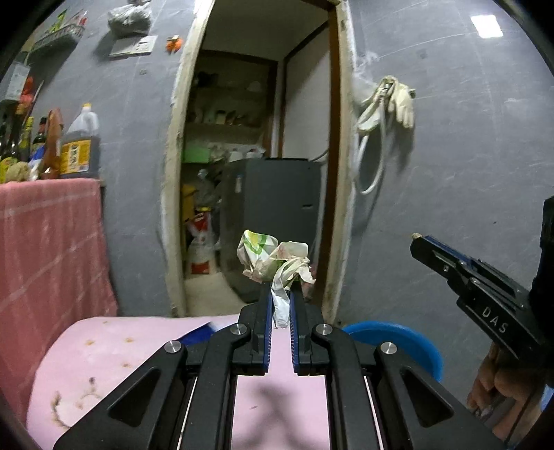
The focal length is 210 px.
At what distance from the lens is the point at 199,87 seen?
1.549 m

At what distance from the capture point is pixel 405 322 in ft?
2.381

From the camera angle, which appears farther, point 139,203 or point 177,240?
point 177,240

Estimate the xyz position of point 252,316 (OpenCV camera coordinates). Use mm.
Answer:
(-12, 37, 90)

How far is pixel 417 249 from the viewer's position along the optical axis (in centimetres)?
14.4

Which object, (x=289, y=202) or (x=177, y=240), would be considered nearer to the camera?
(x=177, y=240)

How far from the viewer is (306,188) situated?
4.095 feet

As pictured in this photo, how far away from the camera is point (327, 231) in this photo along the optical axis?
100.9cm

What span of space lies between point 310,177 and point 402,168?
1.985 feet

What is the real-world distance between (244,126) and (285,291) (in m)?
2.053

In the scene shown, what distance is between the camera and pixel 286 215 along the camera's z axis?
1219 millimetres

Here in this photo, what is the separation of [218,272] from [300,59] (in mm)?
1982

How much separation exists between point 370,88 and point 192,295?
152.9cm

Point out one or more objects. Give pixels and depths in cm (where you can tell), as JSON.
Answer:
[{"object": "crumpled white-and-green wrapper", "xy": [274, 263], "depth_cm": 12.8}, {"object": "big oil jug", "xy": [81, 145]}]

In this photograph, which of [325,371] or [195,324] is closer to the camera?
[325,371]

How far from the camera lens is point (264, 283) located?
4.73 inches

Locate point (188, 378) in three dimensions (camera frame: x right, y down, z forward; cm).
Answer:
(-3.4, 5.5, 6.2)

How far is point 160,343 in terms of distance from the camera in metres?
0.248
